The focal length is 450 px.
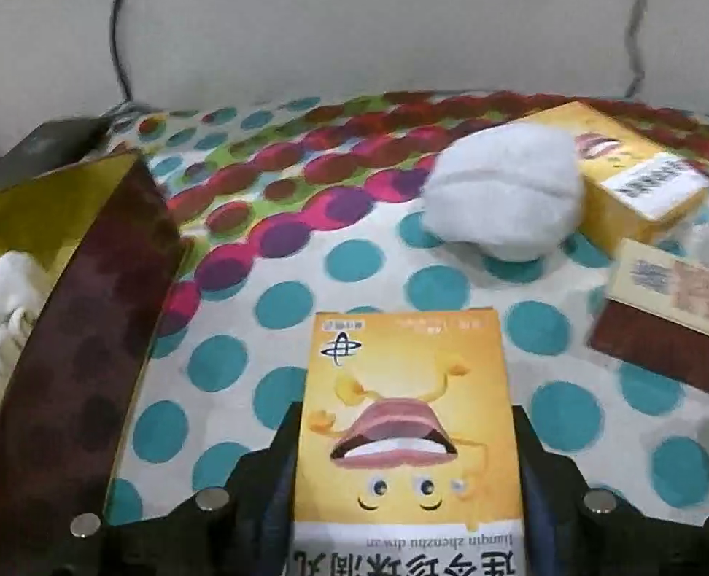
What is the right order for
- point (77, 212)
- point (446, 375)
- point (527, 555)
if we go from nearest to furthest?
point (527, 555), point (446, 375), point (77, 212)

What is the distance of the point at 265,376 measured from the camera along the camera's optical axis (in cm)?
15.4

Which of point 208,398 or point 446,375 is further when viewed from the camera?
point 208,398

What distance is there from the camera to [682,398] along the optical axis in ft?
0.381

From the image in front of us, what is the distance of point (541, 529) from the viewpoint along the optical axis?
0.071m

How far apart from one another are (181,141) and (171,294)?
0.159 metres

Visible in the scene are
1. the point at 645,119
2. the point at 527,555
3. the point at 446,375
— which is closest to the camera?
the point at 527,555

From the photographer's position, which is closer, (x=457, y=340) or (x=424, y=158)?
(x=457, y=340)

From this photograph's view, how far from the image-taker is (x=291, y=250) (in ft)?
0.642

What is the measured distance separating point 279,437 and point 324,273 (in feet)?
0.300

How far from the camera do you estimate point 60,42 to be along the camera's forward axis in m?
0.296

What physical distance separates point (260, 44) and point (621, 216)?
26.6cm

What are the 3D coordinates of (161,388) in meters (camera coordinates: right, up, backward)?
(-0.075, -0.038, -0.158)

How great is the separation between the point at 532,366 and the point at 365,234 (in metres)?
0.092

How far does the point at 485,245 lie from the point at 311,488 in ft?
0.328

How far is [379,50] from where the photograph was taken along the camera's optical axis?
0.276 m

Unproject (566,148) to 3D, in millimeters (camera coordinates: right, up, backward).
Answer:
(75, 51, -142)

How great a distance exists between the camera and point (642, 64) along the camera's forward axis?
0.232 meters

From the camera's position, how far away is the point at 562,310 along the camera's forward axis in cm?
15.0

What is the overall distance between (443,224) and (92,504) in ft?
0.530

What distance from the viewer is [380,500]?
88 millimetres

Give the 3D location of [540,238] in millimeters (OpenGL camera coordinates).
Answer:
(64, 18, -145)

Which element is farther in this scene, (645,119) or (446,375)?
(645,119)
